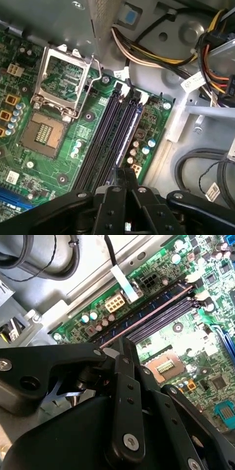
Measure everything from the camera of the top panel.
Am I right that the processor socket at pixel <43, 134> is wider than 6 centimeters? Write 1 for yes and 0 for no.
0
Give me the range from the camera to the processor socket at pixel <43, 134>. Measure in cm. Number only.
22.7
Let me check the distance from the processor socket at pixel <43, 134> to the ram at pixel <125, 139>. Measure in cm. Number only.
9.1
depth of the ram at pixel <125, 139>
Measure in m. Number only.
0.203
